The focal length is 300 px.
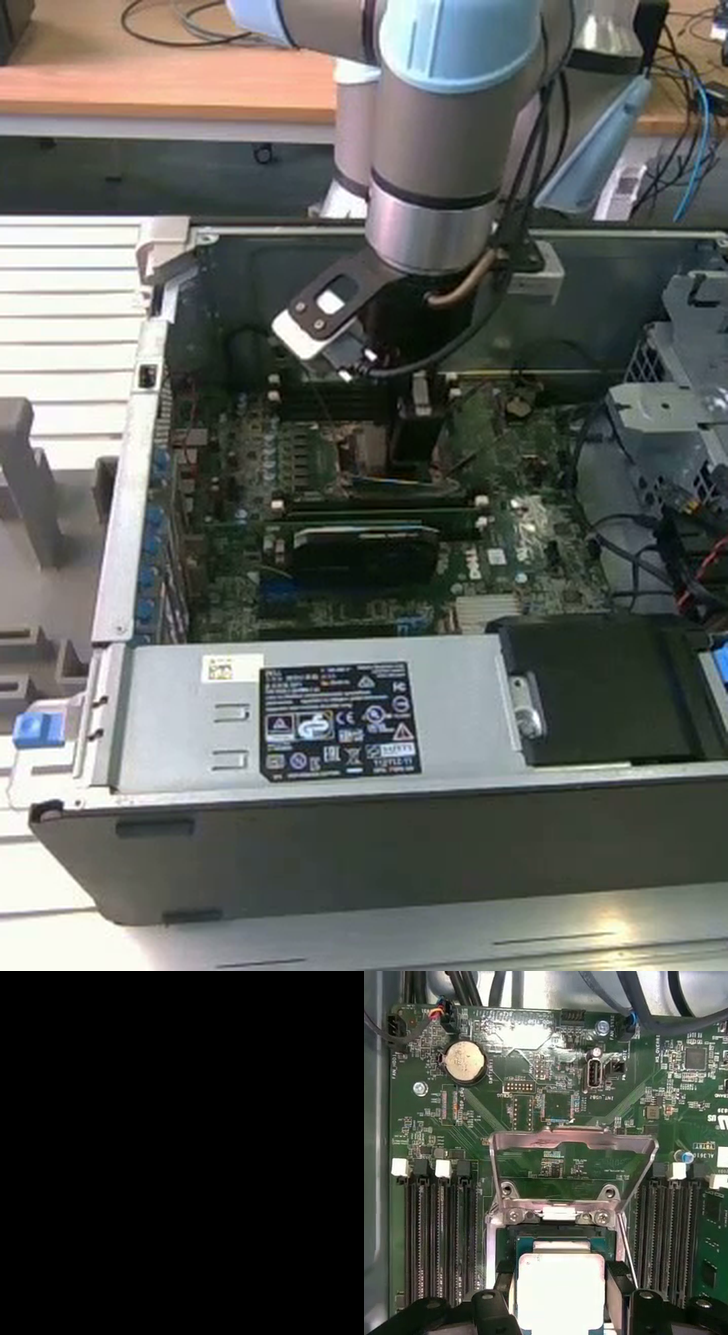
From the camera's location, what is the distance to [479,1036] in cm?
16.0

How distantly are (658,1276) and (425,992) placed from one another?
21.2 cm

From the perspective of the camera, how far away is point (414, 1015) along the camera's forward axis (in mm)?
159

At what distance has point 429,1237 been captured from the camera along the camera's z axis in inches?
6.36

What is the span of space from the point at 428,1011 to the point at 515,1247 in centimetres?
13.2

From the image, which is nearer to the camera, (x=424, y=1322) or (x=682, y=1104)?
(x=424, y=1322)

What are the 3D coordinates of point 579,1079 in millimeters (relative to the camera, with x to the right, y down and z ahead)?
(18, -40, 164)

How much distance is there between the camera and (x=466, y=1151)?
0.534ft

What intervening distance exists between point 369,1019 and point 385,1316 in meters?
0.154

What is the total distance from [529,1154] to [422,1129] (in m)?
0.059

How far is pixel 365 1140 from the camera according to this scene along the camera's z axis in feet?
0.472

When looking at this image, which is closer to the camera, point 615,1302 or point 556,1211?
point 615,1302

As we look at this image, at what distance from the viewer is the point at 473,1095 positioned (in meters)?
0.162

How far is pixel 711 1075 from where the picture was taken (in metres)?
0.167

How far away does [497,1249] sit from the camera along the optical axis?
164 millimetres

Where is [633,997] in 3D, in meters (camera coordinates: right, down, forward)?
(0.037, -0.066, 0.126)

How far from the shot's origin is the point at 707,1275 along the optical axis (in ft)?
0.505

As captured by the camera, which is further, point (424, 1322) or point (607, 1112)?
point (607, 1112)

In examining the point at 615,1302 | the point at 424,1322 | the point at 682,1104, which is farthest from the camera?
the point at 682,1104

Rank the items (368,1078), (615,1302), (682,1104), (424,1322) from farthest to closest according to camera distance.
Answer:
(682,1104), (368,1078), (615,1302), (424,1322)

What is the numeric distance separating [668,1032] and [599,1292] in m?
0.134

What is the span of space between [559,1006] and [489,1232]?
0.443 ft

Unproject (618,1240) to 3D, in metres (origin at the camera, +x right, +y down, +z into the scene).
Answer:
(0.041, 0.049, 0.167)
